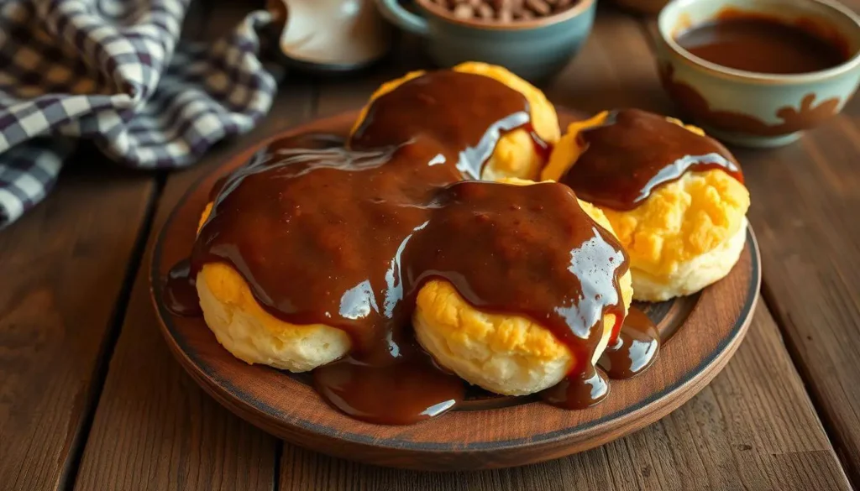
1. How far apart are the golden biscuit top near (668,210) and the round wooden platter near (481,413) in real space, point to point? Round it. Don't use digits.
Eleven centimetres.
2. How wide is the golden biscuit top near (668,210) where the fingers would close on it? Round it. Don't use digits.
Eight centimetres.
